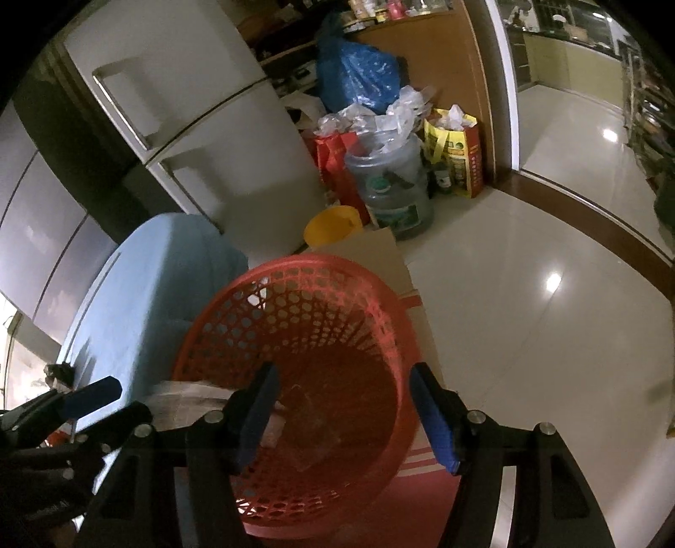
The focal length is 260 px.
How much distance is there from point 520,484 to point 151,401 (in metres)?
0.26

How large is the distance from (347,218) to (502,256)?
0.56 meters

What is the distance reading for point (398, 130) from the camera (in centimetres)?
76.4

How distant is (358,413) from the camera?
10.46 inches

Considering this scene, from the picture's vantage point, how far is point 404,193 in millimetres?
799

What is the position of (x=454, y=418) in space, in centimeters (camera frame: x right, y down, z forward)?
(3.8, 4.0, 7.3)

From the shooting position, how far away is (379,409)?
0.26 meters

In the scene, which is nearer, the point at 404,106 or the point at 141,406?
the point at 141,406

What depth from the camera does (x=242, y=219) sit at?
894 millimetres

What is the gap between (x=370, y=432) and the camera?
0.815 feet

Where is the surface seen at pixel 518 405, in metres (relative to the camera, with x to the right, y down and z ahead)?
(0.459, 0.283, 0.516)

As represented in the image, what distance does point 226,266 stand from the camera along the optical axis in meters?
0.34

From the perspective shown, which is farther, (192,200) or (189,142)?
(192,200)

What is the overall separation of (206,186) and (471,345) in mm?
973

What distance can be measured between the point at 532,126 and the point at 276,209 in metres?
1.75

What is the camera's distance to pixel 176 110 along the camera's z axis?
0.53 m
